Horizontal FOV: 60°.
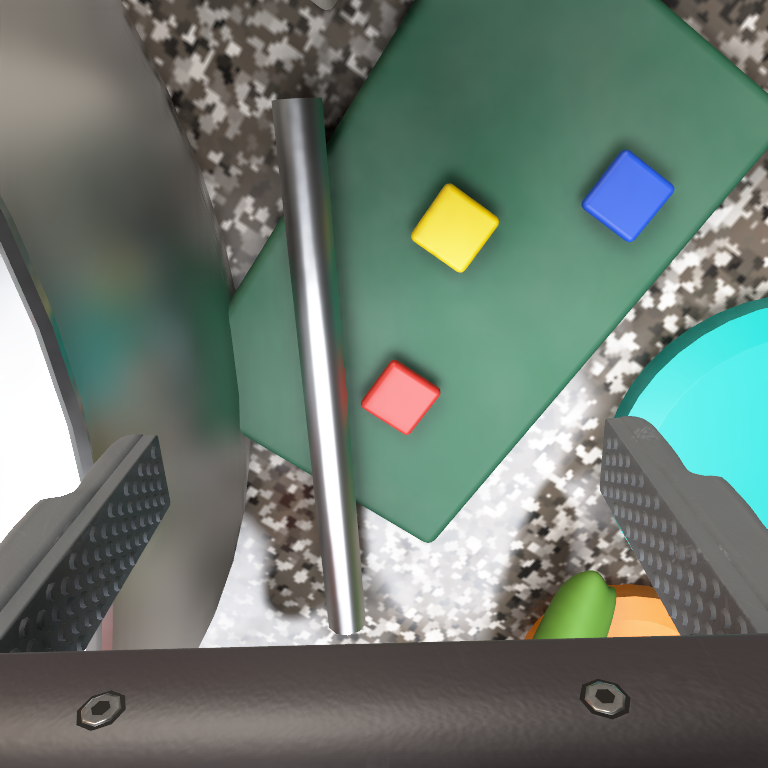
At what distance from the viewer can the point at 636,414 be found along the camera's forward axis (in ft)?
0.814

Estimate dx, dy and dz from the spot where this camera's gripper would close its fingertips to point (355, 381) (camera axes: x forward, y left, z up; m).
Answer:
(0.083, 0.010, 0.020)

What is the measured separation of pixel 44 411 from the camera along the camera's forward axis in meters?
0.252

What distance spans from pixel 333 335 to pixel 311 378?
0.67 inches

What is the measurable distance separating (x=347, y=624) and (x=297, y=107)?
192mm

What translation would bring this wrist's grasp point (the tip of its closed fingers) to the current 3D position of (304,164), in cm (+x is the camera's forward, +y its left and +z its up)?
(4.0, 2.4, 8.6)

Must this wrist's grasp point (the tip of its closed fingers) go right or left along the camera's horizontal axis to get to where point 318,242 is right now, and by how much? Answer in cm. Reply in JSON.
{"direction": "left", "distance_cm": 2.0}

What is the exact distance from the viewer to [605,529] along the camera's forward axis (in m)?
0.279

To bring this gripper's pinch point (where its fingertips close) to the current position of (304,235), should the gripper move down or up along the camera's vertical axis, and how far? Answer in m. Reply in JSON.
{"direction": "up", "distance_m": 0.066}

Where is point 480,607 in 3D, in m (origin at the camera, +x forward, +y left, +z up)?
(0.295, -0.043, -0.099)

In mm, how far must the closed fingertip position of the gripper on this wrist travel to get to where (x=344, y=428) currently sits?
77

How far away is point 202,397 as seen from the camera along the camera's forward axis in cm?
23.0

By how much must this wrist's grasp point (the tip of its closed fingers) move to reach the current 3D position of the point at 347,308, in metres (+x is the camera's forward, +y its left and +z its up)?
(0.073, 0.012, 0.046)

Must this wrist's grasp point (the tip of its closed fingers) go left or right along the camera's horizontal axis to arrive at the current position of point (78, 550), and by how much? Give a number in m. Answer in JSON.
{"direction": "left", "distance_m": 0.055}

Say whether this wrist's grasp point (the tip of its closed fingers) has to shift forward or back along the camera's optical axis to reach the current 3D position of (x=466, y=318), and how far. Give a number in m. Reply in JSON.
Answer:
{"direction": "forward", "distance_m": 0.074}

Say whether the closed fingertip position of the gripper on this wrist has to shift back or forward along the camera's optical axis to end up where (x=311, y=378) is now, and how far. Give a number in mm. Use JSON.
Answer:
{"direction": "forward", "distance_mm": 66}

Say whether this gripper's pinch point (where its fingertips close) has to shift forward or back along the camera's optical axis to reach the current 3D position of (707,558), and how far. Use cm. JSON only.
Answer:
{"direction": "back", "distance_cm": 5.7}

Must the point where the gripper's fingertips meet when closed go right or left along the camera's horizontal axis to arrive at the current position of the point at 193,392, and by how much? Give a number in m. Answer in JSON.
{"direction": "left", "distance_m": 0.064}

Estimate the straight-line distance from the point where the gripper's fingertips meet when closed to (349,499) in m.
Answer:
0.090
